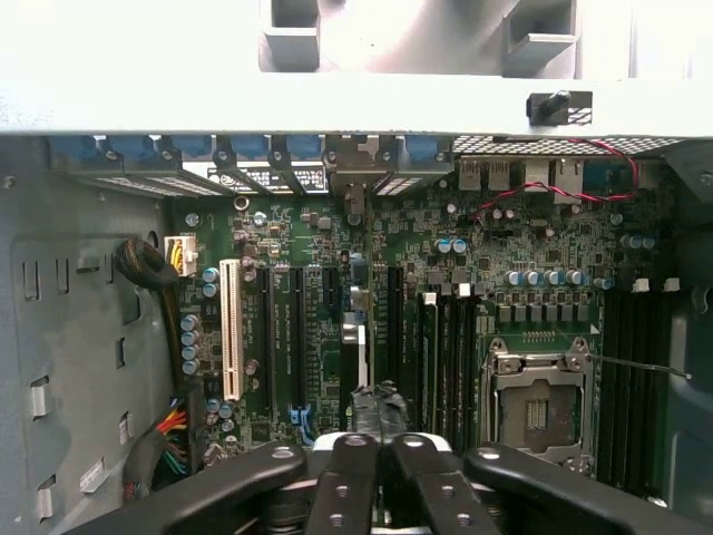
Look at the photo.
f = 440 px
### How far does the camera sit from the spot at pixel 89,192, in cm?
19.0

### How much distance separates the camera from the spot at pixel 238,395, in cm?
26.8

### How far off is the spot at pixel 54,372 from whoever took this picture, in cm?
16.5

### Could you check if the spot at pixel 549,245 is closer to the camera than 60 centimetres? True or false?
True.

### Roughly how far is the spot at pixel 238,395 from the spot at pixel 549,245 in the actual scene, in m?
0.218

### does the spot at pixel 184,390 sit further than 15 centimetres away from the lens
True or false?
True.

